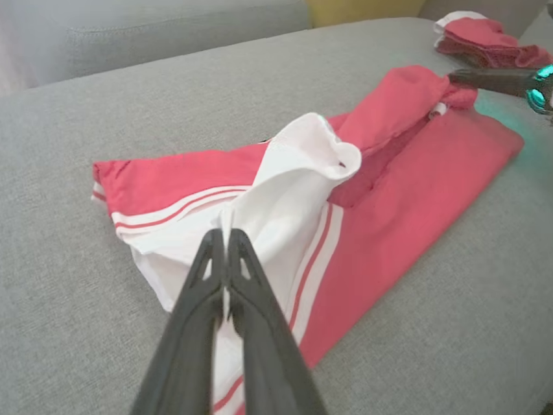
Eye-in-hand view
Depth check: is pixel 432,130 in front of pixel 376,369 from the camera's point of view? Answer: Nope
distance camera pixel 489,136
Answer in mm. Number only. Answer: 368
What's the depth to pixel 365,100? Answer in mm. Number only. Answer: 313
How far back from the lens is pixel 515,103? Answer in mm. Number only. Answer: 467
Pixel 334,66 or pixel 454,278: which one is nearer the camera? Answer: pixel 454,278
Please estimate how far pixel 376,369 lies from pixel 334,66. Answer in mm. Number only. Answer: 347
